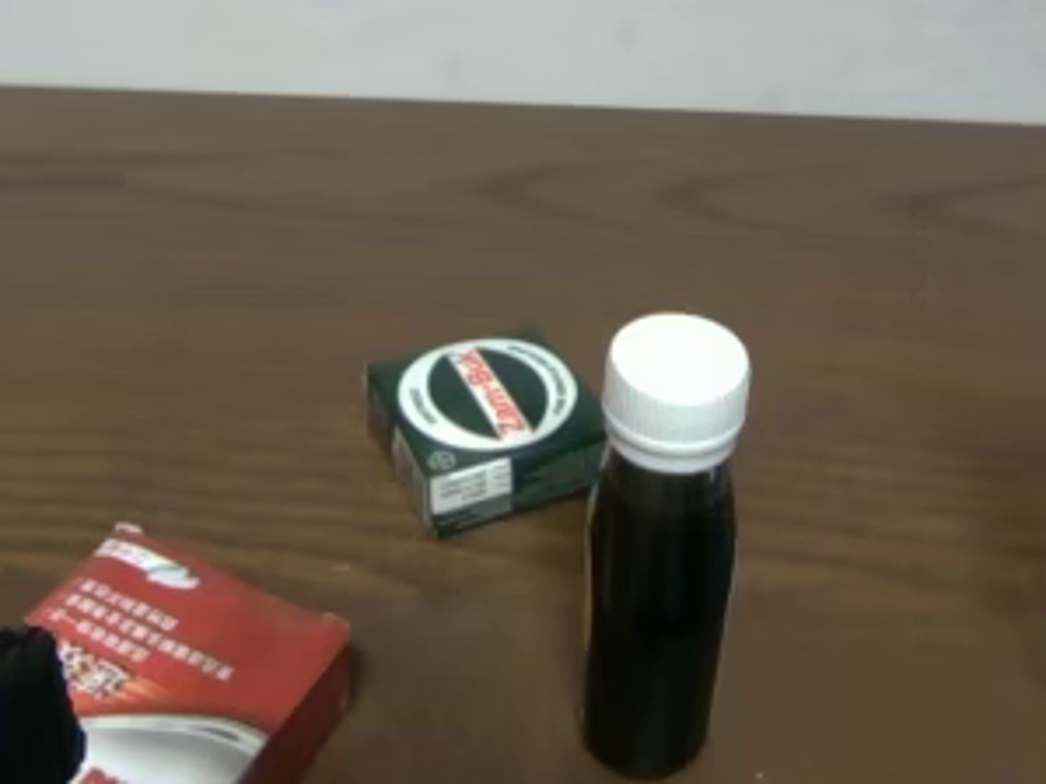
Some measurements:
Checking: how far is the bottle at 680,372 from my camera right now? Tell me briefly. -> It's 9.0in away.
Checking: how far is the small green box at 484,414 from my camera right now? Tell me briefly. -> It's 13.7in away.
Grasp planning: width of the bottle at 680,372? Tell me briefly. -> Around 1.2in, I'd say.
